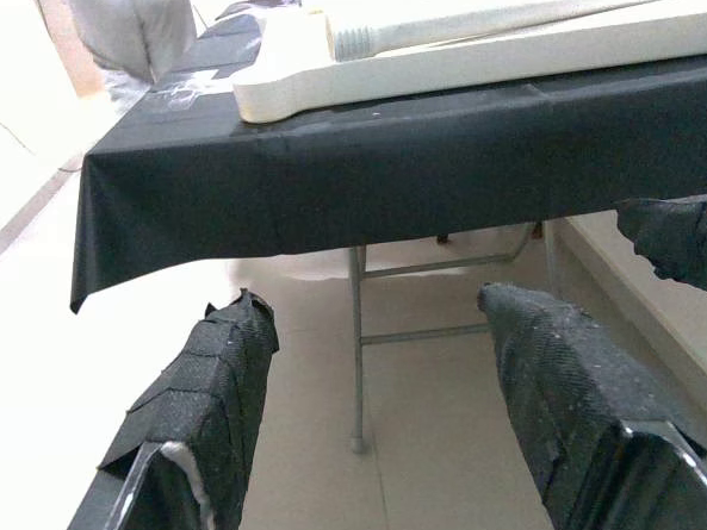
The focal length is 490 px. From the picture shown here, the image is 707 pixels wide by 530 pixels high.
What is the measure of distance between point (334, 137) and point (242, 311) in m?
0.319

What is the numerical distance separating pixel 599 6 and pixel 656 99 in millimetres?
108

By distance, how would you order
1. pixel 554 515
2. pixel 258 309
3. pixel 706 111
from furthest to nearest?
pixel 706 111 > pixel 258 309 > pixel 554 515

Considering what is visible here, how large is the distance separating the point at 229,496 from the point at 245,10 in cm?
93.6

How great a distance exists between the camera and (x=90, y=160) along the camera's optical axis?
404 mm

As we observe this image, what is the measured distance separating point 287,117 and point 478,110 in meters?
0.159

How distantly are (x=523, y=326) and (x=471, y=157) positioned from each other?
32.8 centimetres

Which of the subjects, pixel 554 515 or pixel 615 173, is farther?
pixel 615 173

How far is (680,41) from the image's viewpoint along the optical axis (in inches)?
16.18

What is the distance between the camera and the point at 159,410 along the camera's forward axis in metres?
0.065

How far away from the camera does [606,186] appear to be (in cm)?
40.0

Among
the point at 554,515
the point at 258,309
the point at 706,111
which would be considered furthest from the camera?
the point at 706,111

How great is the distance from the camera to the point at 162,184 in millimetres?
409

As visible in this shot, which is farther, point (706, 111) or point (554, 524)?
point (706, 111)

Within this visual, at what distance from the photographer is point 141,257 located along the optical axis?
430 millimetres

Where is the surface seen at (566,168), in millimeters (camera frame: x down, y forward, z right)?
(-78, 394, 173)

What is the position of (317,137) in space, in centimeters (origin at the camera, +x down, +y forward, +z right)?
(-10.3, 39.2, -2.9)

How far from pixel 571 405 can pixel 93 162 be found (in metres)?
0.431

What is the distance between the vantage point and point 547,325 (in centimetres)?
7.9

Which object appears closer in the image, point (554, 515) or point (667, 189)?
point (554, 515)

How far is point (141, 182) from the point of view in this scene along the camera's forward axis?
409 millimetres

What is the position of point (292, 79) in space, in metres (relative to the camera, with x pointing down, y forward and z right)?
(-0.155, 0.404, -0.051)

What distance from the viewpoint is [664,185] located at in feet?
1.317
